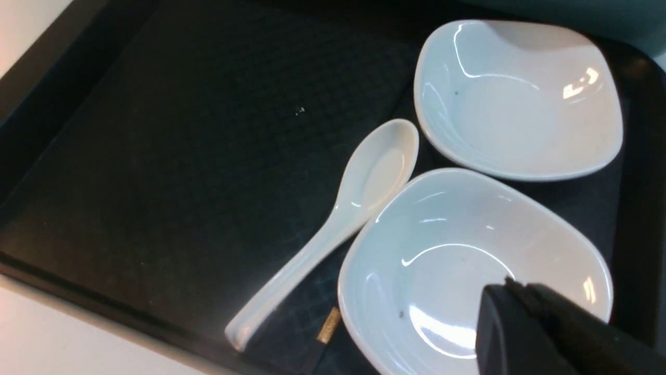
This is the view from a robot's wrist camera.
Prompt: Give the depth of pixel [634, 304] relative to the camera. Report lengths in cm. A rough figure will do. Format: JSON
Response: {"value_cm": 26}

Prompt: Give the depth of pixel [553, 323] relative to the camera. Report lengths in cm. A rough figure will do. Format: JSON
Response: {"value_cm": 9}

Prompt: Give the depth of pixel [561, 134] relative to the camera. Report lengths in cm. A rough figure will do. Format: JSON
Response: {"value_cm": 32}

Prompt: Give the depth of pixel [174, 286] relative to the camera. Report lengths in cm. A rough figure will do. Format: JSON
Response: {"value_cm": 27}

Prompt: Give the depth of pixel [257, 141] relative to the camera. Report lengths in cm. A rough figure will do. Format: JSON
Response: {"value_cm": 32}

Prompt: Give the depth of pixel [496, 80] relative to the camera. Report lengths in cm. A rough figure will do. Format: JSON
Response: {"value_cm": 34}

